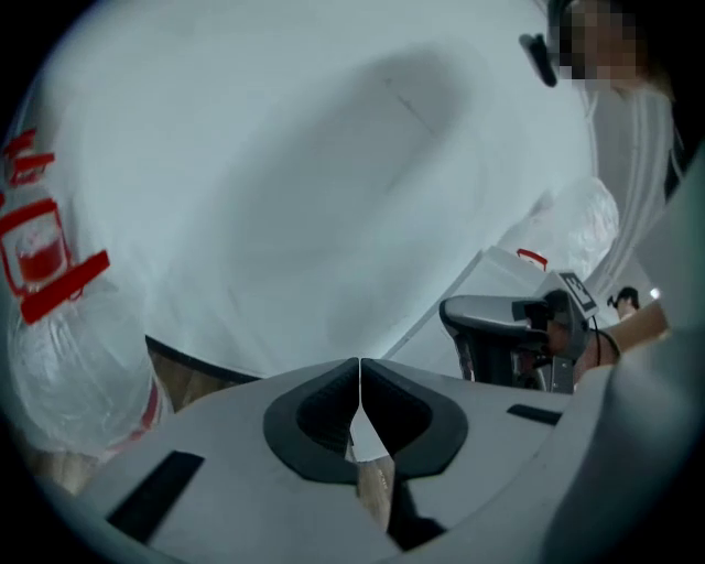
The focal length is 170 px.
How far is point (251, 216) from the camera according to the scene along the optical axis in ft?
0.849

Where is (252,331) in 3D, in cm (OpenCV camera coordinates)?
(-27.3, 13.5, 40.0)

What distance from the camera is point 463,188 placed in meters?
0.321

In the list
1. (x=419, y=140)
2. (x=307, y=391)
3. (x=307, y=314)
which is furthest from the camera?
(x=307, y=314)

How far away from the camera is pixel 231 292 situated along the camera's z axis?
0.328 meters

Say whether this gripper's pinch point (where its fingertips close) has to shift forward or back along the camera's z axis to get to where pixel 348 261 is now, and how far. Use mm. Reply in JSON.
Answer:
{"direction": "forward", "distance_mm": 247}

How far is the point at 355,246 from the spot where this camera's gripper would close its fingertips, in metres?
0.263

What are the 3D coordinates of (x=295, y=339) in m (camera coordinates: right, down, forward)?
(-0.167, 0.169, 0.450)

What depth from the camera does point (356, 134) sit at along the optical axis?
22.4cm

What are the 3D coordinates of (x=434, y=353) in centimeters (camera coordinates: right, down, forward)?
(28.3, 25.3, 52.4)

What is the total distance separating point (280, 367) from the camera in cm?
50.3

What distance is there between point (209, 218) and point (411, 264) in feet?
1.476

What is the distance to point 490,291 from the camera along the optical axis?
0.464 meters

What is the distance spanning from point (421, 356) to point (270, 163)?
0.681 meters

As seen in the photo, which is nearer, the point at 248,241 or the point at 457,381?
the point at 457,381

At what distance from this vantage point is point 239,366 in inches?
18.10

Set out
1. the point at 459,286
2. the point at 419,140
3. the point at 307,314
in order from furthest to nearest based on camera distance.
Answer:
the point at 459,286
the point at 307,314
the point at 419,140

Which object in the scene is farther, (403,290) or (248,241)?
(403,290)

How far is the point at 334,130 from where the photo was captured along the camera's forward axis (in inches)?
8.42

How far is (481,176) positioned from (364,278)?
1.294 ft

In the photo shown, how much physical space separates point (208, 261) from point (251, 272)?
3.78 inches

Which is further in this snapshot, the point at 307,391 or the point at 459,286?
the point at 459,286

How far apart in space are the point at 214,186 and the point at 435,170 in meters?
0.418

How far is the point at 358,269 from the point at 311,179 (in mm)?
208

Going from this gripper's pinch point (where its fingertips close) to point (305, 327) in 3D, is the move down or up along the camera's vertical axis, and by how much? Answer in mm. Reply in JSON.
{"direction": "down", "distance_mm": 73}

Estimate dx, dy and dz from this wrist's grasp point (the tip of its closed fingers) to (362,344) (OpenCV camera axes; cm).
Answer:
(2.2, 15.8, 42.5)

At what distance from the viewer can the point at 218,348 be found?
0.404m
